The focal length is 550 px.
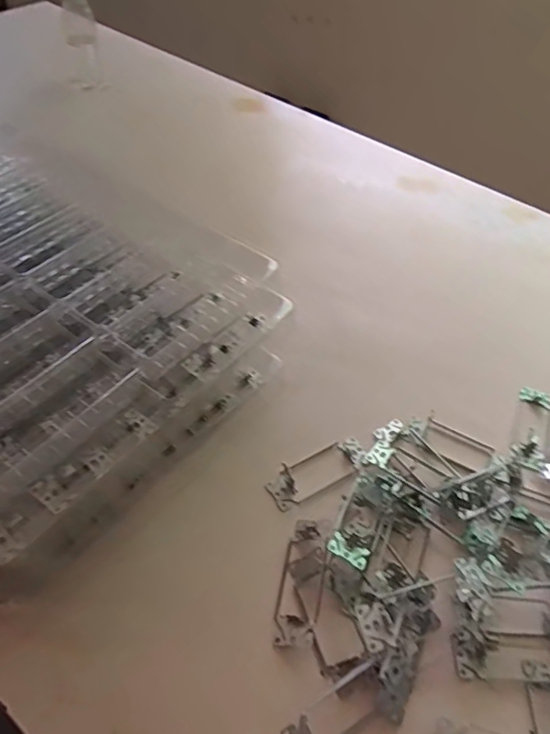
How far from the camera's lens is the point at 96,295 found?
0.511 meters

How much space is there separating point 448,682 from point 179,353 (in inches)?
13.12

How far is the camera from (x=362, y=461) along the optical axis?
54.0cm

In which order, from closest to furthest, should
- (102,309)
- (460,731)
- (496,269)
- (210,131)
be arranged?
1. (460,731)
2. (102,309)
3. (496,269)
4. (210,131)

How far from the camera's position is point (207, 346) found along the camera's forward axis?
0.500 m

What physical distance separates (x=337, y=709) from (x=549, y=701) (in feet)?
0.524

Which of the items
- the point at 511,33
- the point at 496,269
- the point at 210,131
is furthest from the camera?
the point at 511,33

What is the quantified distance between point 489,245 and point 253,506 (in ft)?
1.642

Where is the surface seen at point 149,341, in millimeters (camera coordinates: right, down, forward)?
(-114, -24, 501)

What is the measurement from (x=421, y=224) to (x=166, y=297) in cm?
40.4

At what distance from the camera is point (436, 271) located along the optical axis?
748mm

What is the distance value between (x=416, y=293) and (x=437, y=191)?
0.228 meters

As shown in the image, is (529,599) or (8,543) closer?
(8,543)

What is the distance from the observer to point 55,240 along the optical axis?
0.570 metres

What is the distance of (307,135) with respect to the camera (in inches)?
38.89

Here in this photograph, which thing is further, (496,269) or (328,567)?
(496,269)

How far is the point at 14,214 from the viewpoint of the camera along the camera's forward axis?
0.588 metres

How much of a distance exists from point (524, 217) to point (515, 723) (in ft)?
2.147

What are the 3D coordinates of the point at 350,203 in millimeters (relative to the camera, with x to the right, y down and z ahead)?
(119, -259, 870)

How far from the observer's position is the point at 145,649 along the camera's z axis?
44.1cm

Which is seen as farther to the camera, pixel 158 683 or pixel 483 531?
pixel 483 531

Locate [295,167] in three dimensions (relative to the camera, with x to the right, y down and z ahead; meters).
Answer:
(0.035, -0.330, 0.914)

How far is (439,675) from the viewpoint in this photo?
1.373 feet
